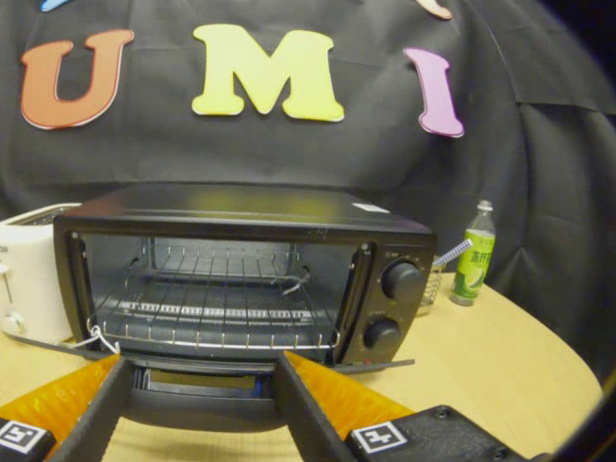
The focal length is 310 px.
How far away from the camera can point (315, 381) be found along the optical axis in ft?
0.389

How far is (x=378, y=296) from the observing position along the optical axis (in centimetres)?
25.9

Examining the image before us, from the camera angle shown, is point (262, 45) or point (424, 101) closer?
point (262, 45)

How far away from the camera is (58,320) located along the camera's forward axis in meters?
0.233

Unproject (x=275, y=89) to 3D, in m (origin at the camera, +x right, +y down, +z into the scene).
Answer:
(-0.048, -0.374, 0.645)

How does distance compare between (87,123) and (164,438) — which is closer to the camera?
(164,438)

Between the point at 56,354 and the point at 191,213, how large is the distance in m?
0.245

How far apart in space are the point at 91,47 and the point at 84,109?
218 mm

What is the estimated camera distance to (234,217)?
224 mm

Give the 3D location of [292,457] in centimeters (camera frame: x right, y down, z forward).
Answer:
(0.8, 20.3, 18.4)

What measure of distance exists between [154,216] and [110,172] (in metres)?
0.467

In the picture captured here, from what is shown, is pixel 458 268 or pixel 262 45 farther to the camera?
pixel 262 45

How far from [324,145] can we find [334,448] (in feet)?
2.214

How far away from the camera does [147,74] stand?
550 mm

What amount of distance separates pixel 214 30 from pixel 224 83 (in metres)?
0.197

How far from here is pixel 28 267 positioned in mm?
208

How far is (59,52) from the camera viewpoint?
46.1 centimetres

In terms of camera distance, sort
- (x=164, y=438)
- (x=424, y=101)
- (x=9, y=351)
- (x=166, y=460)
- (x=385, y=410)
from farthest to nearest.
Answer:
1. (x=424, y=101)
2. (x=9, y=351)
3. (x=164, y=438)
4. (x=166, y=460)
5. (x=385, y=410)

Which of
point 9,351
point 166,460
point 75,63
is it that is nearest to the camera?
point 166,460

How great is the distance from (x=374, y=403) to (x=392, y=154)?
71.3cm

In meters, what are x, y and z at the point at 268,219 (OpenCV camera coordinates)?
(-0.029, -0.010, 0.230)

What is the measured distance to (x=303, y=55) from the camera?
66.5cm

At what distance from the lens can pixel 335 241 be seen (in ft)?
0.790
